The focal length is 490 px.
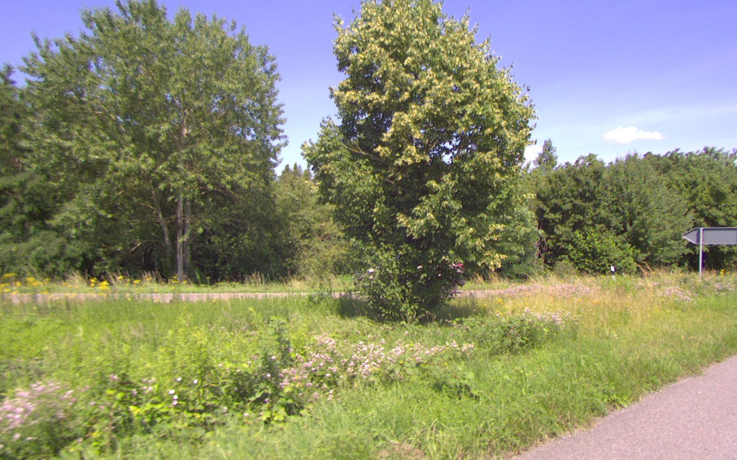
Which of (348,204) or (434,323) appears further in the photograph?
(348,204)

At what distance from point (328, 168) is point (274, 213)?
27.5m

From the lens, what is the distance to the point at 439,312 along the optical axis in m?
10.5

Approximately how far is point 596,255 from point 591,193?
4.64 metres

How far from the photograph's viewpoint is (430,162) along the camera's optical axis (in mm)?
9891

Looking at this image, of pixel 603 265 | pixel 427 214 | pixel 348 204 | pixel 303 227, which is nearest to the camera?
pixel 427 214

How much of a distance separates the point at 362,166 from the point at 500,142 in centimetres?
269

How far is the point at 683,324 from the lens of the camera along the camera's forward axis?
9.00m

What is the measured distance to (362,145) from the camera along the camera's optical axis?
34.1 feet

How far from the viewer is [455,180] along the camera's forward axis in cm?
826

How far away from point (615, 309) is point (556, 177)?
3036 centimetres

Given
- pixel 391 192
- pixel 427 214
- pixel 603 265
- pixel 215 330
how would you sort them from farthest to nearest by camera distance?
pixel 603 265, pixel 391 192, pixel 215 330, pixel 427 214

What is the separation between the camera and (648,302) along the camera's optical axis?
11.2 m

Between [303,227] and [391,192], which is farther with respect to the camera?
[303,227]

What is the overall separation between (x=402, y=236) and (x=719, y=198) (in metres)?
38.9

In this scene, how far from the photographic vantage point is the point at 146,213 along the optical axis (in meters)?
30.4

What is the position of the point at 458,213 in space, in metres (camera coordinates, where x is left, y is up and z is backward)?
(-1.67, 0.29, -9.06)

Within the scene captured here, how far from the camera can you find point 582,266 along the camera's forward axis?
33530mm

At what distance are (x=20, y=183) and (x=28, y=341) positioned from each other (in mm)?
21996

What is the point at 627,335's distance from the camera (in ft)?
26.7

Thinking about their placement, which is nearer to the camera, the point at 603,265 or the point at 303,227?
the point at 603,265

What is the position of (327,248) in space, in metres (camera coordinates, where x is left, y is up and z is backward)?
(2.60, -1.17, -30.72)

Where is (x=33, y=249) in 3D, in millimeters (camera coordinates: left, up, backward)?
(18524, -1065, -26741)
